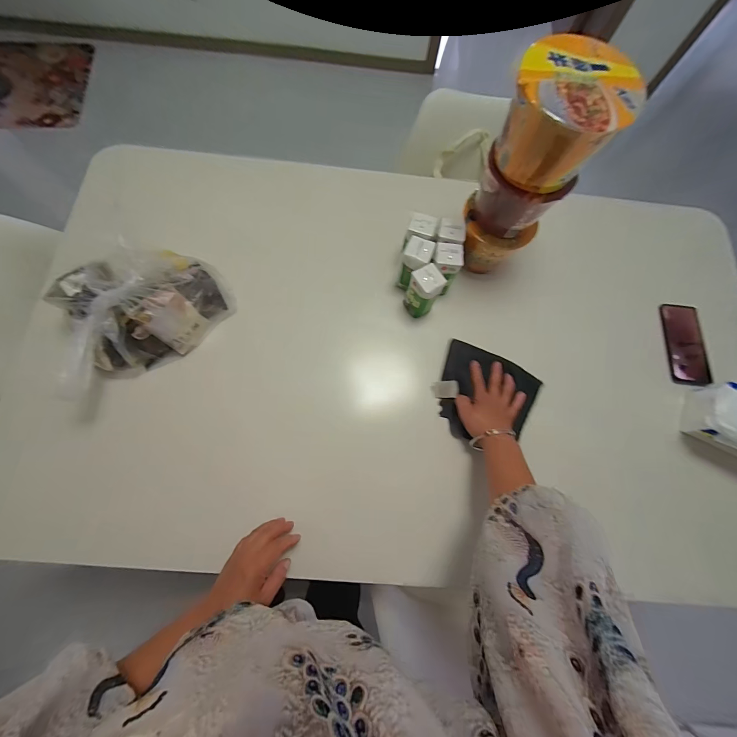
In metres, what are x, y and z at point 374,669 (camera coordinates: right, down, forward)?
(0.005, 0.240, 0.261)

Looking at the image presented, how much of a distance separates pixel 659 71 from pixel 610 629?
281.7 centimetres

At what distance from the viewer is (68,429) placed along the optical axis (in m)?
0.548

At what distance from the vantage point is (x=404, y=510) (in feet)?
1.935

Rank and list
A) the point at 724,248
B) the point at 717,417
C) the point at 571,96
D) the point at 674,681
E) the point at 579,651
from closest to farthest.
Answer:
the point at 579,651 < the point at 571,96 < the point at 717,417 < the point at 724,248 < the point at 674,681

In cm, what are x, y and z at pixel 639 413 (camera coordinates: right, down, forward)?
(69.3, 11.4, 83.6)

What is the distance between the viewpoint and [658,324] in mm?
664

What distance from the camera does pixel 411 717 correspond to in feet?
0.733

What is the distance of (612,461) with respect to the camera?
0.897 metres

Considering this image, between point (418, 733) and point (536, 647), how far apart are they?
103 mm

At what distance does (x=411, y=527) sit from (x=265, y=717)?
15.74 inches

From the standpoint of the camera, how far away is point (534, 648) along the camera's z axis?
0.798ft

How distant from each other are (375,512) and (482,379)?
1.021 ft

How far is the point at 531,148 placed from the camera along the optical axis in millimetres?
406

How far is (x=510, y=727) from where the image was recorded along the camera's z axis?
230 mm

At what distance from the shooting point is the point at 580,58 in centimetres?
38.3

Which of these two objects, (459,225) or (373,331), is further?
(373,331)

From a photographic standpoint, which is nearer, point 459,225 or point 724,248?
point 459,225

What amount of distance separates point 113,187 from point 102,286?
342mm

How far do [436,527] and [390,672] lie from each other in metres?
0.316

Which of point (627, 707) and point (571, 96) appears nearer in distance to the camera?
point (627, 707)

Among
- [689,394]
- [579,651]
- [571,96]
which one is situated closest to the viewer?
[579,651]

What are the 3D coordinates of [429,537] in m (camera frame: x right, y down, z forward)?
(0.105, 0.290, 0.562)
